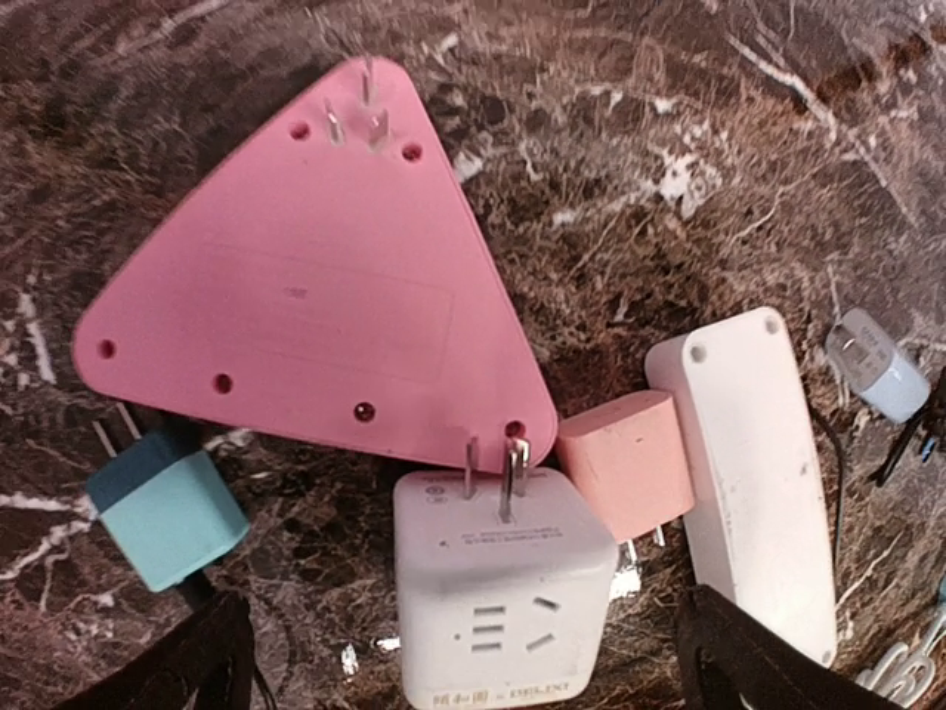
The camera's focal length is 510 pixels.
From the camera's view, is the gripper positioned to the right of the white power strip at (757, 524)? Nope
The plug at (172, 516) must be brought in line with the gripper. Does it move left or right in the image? Right
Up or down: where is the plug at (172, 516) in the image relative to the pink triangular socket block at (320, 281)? Down
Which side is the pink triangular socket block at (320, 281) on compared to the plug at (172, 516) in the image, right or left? Right
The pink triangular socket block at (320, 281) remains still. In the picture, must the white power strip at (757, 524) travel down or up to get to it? Up
